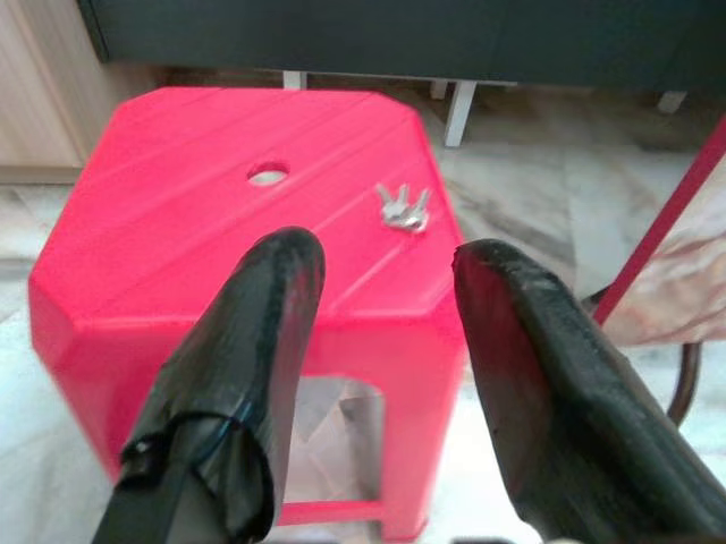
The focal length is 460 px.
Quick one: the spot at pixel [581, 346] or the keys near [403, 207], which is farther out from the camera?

The more distant is the keys near [403, 207].

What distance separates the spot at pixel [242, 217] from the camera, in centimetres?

Looks like 30.1cm.

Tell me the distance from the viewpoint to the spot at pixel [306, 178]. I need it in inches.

The spot at pixel [306, 178] sits about 13.0in away.

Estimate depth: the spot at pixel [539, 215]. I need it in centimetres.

It's roughly 101.7cm from the lens.

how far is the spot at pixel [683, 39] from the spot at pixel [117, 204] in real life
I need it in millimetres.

It comes to 1082mm.

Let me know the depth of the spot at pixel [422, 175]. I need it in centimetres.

34.2cm from the camera.

